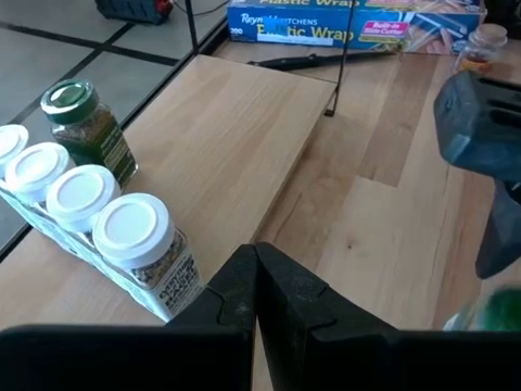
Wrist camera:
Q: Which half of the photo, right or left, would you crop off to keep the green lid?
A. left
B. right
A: B.
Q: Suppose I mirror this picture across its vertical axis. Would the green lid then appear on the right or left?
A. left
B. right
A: B.
